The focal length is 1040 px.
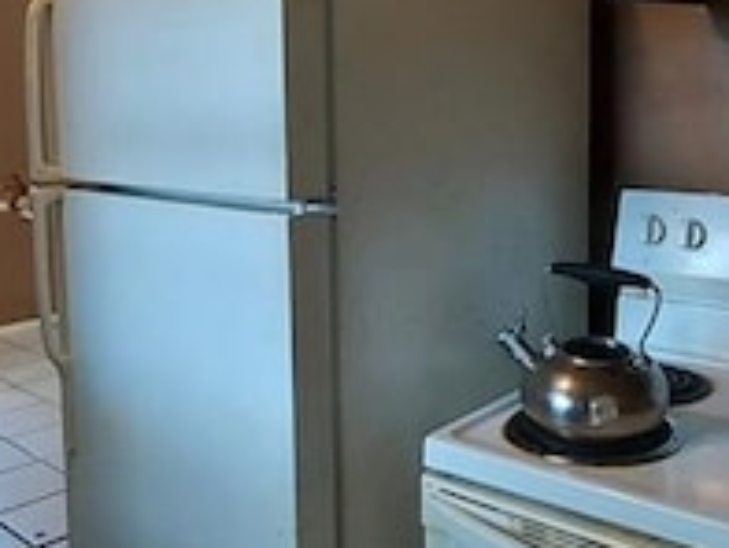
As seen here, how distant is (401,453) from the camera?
1624 millimetres

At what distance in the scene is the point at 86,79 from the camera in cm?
177

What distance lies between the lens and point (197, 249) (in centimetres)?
157

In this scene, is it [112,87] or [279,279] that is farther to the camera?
[112,87]

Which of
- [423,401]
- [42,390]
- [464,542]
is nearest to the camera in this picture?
[464,542]

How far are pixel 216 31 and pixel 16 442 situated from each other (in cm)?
284

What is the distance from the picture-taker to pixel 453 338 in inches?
66.2

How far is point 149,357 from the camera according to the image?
170 cm

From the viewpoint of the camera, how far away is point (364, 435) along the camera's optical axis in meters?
1.56

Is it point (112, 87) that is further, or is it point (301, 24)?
point (112, 87)

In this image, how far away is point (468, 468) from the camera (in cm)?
135

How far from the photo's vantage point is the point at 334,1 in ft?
4.67

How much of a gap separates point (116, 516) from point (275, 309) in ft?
2.03

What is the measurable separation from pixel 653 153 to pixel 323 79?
76 cm

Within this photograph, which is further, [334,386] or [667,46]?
[667,46]

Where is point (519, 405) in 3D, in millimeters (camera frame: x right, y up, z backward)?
(224, -185, -1483)

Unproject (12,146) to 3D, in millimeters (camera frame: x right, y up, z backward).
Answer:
(-1756, 650, -5325)

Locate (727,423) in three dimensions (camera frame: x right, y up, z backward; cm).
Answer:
(51, -21, -143)

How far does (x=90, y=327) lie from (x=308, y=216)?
606mm

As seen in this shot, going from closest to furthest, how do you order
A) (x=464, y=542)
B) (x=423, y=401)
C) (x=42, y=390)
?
(x=464, y=542), (x=423, y=401), (x=42, y=390)

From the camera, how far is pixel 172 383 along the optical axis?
166 centimetres

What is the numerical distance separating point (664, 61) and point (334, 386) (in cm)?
88

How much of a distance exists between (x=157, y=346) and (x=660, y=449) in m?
0.80
